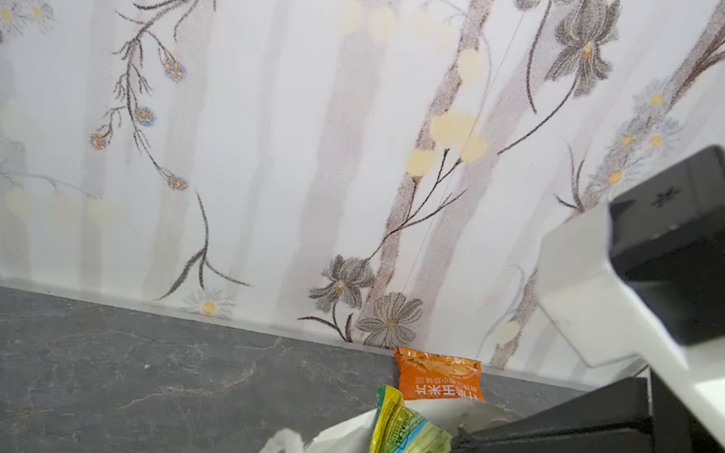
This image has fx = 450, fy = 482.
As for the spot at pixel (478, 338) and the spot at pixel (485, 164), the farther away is the spot at pixel (478, 338).
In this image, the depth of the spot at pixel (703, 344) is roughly 11.2 centimetres.
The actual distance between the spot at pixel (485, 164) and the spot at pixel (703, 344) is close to 54.6 centimetres.
